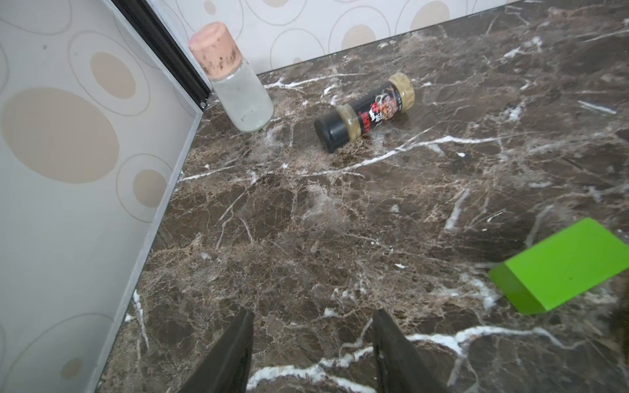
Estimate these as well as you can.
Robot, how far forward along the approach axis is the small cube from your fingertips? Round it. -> 3 cm.
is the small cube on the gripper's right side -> Yes.
